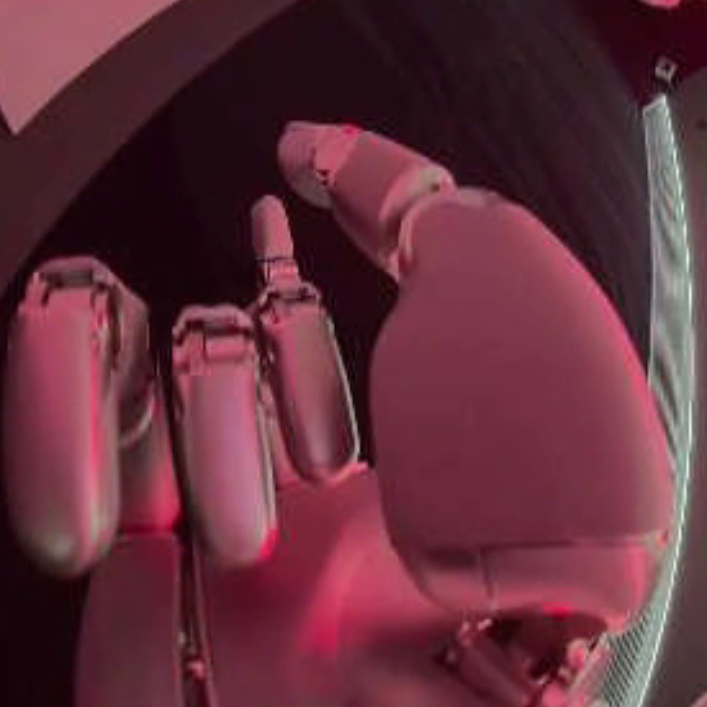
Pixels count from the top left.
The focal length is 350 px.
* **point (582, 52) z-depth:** 135 centimetres
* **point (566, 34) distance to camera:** 130 centimetres
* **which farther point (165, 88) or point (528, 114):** point (528, 114)
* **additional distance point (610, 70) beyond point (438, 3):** 58 centimetres
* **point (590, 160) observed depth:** 123 centimetres
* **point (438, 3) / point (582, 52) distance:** 112 centimetres
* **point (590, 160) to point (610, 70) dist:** 96 centimetres
